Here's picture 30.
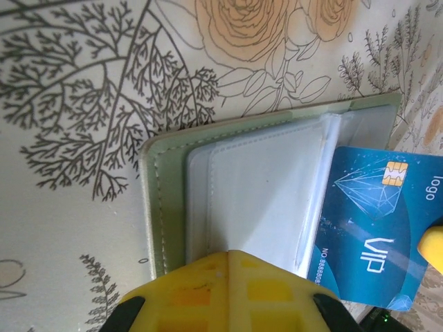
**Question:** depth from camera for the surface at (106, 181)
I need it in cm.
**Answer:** 6.5 centimetres

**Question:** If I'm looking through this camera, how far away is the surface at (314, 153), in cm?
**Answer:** 11.4 centimetres

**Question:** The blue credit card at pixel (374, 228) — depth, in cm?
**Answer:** 12.8 centimetres

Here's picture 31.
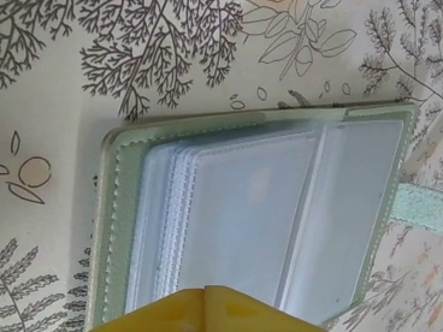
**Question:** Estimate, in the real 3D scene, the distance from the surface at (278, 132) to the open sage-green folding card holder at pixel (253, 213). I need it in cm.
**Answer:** 2.5 centimetres

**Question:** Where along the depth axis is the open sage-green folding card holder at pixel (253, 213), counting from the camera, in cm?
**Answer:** 14.1 centimetres

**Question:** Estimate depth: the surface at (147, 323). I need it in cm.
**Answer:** 7.7 centimetres

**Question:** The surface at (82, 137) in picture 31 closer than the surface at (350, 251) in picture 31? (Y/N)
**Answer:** Y

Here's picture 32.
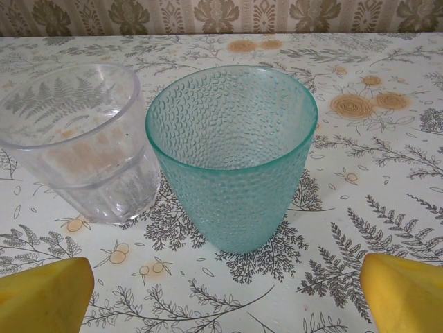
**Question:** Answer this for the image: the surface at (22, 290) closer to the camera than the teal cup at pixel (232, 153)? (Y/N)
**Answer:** Y

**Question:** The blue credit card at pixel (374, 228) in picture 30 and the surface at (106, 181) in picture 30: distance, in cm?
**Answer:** 12.1 centimetres

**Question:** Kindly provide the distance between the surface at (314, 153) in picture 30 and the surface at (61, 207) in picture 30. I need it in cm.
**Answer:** 9.3 centimetres

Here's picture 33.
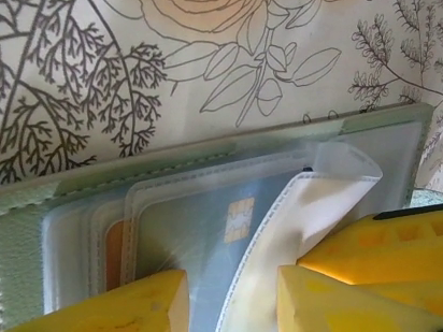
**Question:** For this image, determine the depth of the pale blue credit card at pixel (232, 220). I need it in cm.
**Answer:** 10.9 centimetres

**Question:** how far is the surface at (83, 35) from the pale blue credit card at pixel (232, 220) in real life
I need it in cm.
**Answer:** 6.0 centimetres

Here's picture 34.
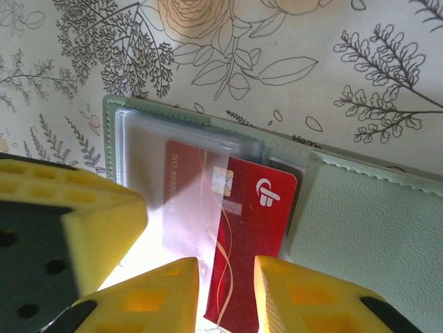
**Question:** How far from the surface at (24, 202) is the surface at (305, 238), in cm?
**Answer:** 9.8 centimetres

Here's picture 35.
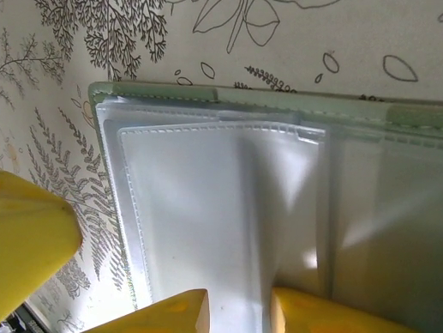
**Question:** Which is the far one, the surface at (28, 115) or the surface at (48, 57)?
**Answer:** The surface at (28, 115)

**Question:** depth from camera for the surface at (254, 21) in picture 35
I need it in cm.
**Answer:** 7.6 centimetres

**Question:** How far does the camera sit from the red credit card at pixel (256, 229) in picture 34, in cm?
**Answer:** 10.7 centimetres

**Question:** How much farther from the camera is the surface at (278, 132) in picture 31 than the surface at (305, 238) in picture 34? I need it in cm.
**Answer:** 3.5 centimetres

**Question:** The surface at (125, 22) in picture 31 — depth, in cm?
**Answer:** 10.2 centimetres

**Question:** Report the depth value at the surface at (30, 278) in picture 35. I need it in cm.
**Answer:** 8.9 centimetres

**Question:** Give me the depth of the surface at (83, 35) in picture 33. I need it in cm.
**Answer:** 7.1 centimetres

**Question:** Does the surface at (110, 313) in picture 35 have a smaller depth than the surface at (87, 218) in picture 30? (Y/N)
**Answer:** N

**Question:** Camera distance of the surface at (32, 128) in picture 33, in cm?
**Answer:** 7.1 centimetres

